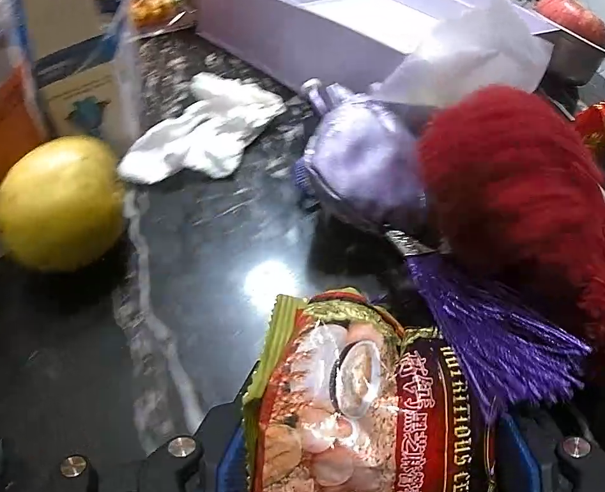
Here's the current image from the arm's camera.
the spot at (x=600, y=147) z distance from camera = 18.4 centimetres
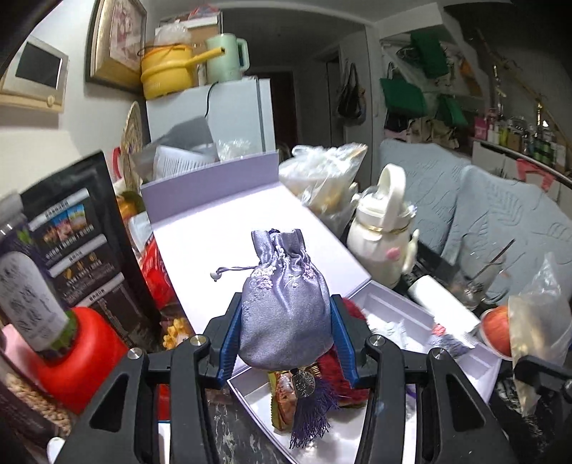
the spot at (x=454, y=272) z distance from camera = 26.9 centimetres
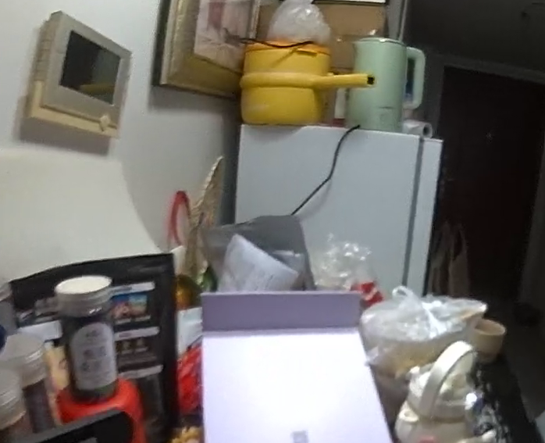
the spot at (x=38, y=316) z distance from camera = 52.9 centimetres
